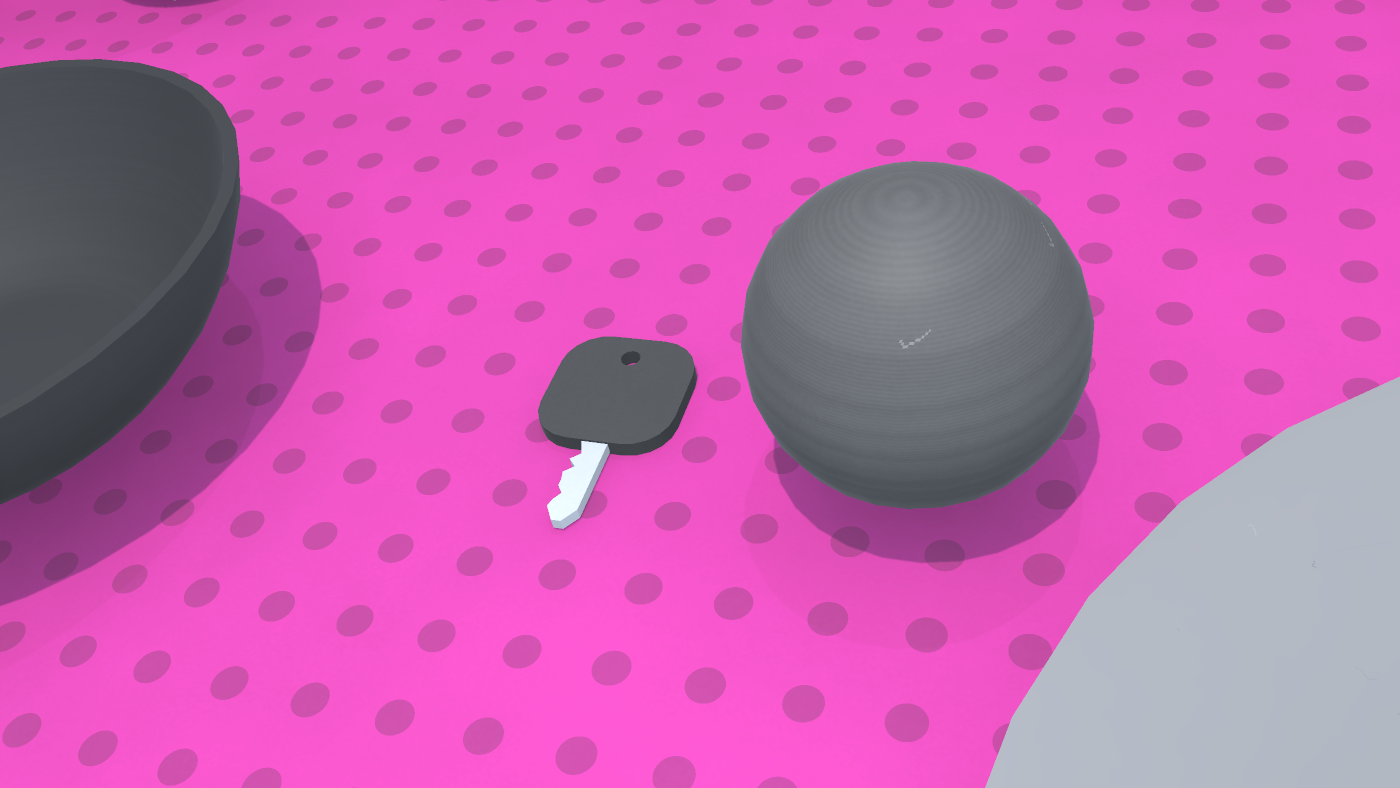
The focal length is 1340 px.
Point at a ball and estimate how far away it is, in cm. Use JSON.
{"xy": [917, 334], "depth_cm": 19.2}
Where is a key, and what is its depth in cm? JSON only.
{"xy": [612, 409], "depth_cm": 25.5}
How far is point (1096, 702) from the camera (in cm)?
17.7
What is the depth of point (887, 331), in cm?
19.3
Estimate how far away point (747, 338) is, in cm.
21.4
